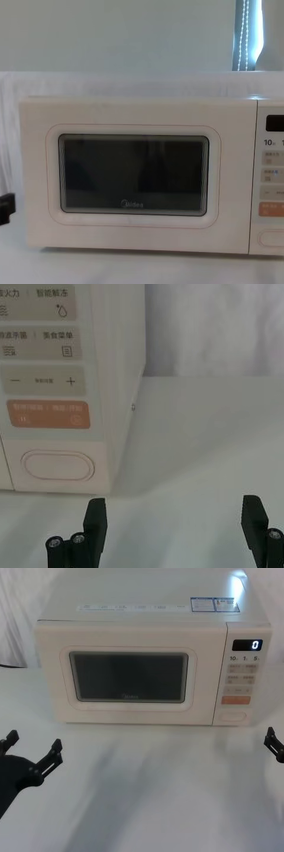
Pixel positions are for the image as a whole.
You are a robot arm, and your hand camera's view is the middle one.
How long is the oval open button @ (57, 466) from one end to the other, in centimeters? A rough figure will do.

~6 cm

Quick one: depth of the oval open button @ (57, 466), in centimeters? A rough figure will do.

~27 cm

